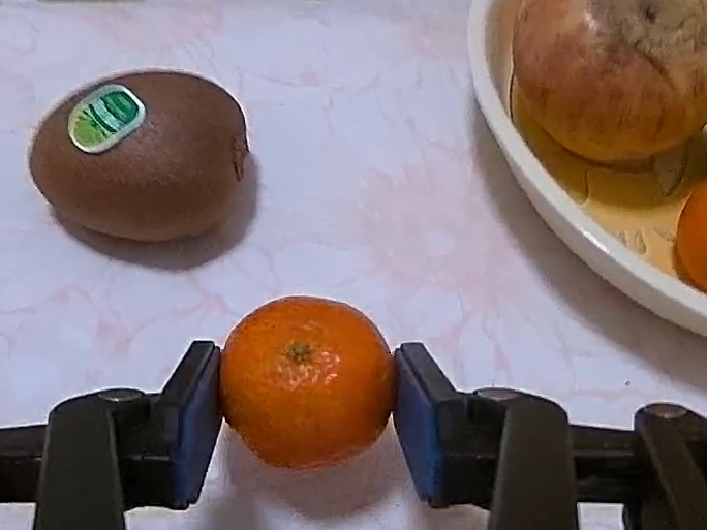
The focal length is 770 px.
<question>For someone facing the camera, would it be right to tell them the kiwi is on their left compared to the brownish apple?</question>
<answer>no</answer>
<question>Which way would a fan aimed from the kiwi at the brownish apple push the air, right or left as seen by the camera?</question>
<answer>right</answer>
